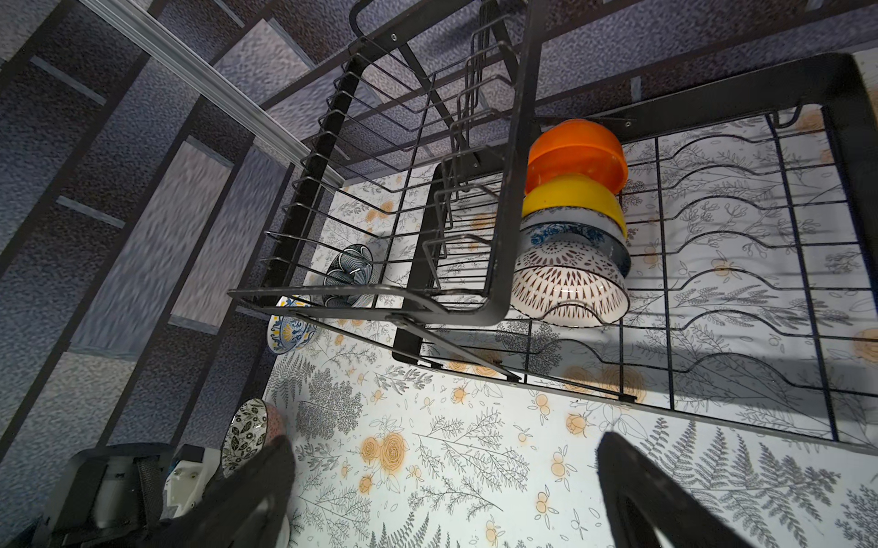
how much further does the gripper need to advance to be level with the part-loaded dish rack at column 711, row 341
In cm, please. Approx. 16.2cm.
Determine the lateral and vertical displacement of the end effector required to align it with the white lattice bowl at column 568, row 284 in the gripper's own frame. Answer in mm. It's 136mm right and 71mm down.
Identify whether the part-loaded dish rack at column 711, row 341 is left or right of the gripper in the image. Right!
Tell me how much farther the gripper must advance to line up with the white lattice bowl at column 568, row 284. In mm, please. 239mm along the approach axis.
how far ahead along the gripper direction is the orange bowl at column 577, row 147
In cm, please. 26.6cm from the fingertips.
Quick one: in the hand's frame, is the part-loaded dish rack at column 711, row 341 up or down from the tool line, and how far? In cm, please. Go 8.4cm down.
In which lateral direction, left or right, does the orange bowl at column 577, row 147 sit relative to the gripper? Right.
